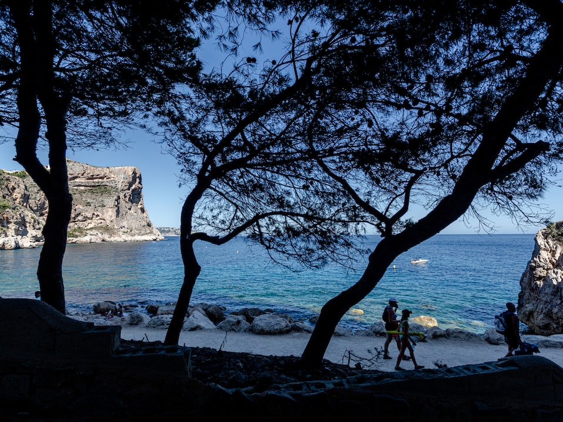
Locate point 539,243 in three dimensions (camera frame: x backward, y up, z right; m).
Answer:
(-12.36, -1.35, 10.68)

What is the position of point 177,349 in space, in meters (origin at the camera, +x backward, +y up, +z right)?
(-2.72, -1.23, -0.92)

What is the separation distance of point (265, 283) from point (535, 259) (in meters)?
17.2

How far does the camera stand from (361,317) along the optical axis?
14287 mm

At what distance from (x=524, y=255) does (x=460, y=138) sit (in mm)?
62518

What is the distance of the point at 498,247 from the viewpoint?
68.8 m

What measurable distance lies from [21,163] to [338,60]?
4.43 meters

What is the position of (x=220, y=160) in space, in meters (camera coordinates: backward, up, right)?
(-5.27, 0.86, -1.03)

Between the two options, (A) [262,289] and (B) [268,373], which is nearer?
(B) [268,373]

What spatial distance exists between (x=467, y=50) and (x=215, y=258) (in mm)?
47194

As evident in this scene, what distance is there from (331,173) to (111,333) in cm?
341

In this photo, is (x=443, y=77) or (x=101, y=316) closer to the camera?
(x=443, y=77)

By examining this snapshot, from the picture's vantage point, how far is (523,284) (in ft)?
41.9

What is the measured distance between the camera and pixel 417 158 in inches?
171

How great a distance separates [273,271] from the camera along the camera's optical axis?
31514mm

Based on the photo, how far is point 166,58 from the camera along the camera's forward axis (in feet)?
14.4

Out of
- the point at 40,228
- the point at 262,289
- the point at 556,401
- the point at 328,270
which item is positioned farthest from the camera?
the point at 40,228

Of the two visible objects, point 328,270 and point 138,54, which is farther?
point 328,270

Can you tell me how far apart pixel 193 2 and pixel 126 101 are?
1789 millimetres

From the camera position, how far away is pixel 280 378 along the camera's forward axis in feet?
13.1

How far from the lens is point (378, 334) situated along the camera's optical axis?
31.5 feet

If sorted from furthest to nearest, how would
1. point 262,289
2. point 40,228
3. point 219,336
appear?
point 40,228 → point 262,289 → point 219,336

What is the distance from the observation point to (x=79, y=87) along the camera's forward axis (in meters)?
4.44
